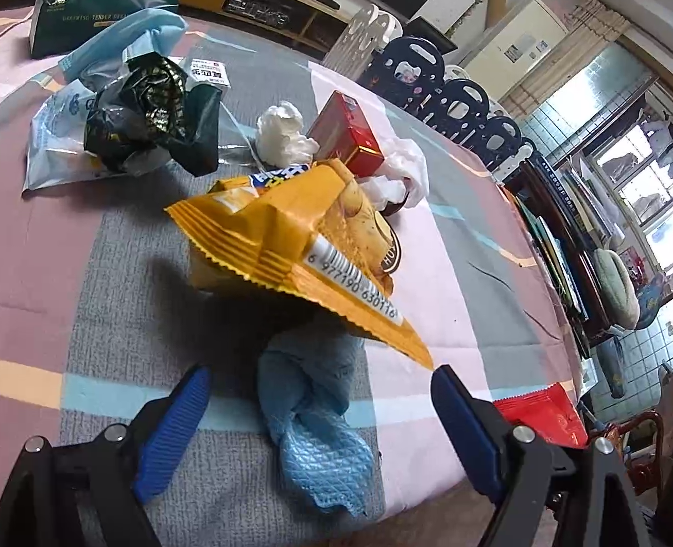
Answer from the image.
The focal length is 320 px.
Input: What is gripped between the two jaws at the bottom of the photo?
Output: Nothing, the jaws are open
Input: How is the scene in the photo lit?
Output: It is lit fairly evenly, with bright daylight showing through a window on the right.
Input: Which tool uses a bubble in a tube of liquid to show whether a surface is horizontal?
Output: A spirit level
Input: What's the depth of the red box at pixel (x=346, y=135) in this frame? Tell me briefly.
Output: 20.0 centimetres.
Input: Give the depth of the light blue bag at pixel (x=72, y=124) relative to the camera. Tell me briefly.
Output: Roughly 11.2 centimetres from the viewpoint.
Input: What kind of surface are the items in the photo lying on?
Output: They are lying on a table covered with a checked cloth in grey, pink and other colours.
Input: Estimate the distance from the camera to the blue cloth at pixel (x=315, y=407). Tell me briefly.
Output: Estimated at 11.9 centimetres.
